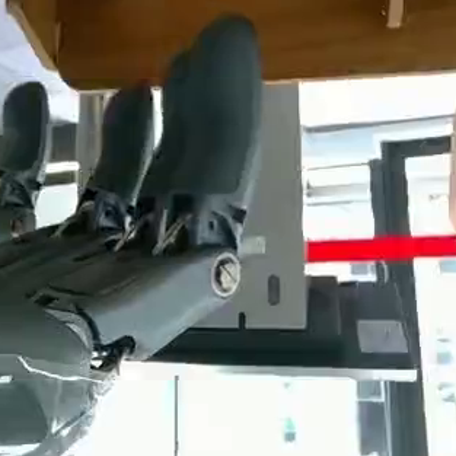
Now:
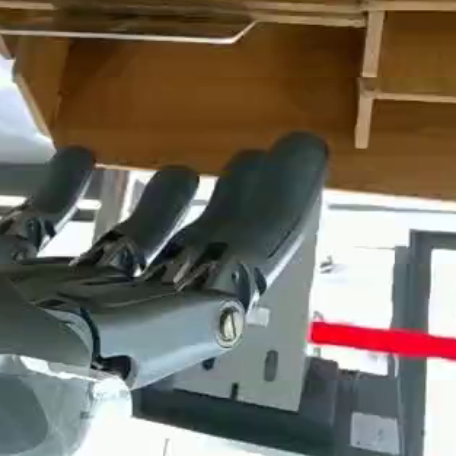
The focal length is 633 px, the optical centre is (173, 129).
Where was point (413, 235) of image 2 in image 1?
[384, 146]
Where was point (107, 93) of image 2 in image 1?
[109, 13]
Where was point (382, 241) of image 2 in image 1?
[357, 157]
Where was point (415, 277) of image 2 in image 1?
[392, 187]
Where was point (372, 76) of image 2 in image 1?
out of view
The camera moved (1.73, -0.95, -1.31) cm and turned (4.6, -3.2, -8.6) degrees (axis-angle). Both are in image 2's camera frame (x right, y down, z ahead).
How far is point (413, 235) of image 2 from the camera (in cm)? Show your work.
In image 1: (384, 146)
Lens distortion: small
Without the rotation = (384, 146) rotated by (-4.6, 3.2, 8.6) degrees = (417, 233)
Disparity in x = 417 − 413 = 4 px, too small to triangulate
Depth ≈ 346.3 cm
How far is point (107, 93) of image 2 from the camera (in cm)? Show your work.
In image 1: (109, 13)
Lens distortion: small
Without the rotation = (109, 13) rotated by (-4.6, 3.2, 8.6) degrees = (159, 60)
Disparity in x = 159 − 107 = 52 px
Pixels from centre = 159 − 173 = -14 px
Depth = (focal length × move right − pixels from centre × move ahead) ÷ disparity = (633 × 1.73 − (-14) × (-1.31)) ÷ 52 = (1095.09 − 18.34) ÷ 52 = 1076.75 ÷ 52 = 20.7 cm
